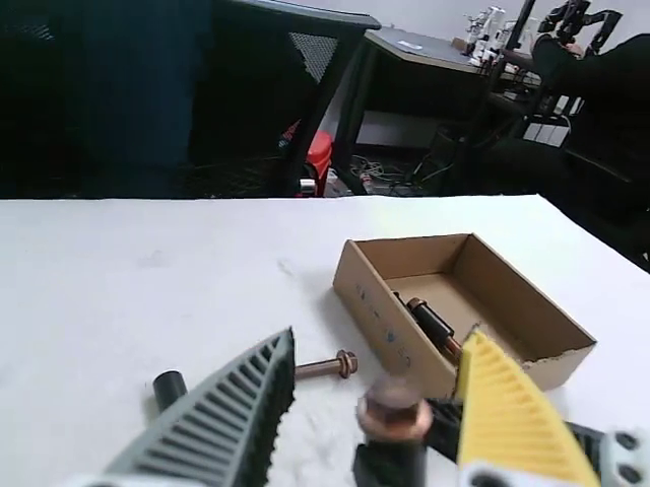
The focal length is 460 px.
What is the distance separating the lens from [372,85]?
7.387 ft

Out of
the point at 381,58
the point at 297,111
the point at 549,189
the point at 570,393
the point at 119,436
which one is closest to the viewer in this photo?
the point at 119,436

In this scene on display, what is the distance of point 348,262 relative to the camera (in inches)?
15.12

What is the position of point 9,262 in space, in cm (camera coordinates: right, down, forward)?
(-24.3, 1.3, 35.3)

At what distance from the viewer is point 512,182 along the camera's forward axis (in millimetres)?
1660

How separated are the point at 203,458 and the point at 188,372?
0.238 meters

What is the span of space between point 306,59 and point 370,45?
167.3 centimetres

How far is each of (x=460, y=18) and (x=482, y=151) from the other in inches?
28.88

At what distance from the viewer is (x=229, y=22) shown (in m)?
0.504

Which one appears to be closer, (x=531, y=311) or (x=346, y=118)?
(x=531, y=311)

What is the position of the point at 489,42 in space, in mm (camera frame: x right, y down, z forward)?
(770, -960, 2169)

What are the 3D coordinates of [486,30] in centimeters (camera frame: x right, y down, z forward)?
(76.4, -101.6, 217.7)

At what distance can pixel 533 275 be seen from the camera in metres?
0.520

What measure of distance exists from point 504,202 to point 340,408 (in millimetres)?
477

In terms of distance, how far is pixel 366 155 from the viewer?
262.4 cm

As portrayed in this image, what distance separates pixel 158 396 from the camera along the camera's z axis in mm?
277

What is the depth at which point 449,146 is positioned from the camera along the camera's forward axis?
2.418m

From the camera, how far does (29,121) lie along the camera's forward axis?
495 mm

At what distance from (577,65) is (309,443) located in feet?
5.310

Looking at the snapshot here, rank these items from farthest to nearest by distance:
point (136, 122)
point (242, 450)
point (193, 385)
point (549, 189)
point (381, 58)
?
1. point (381, 58)
2. point (549, 189)
3. point (136, 122)
4. point (193, 385)
5. point (242, 450)

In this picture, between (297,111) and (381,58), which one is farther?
(381,58)

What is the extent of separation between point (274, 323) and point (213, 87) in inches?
13.83

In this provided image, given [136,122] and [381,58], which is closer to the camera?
[136,122]
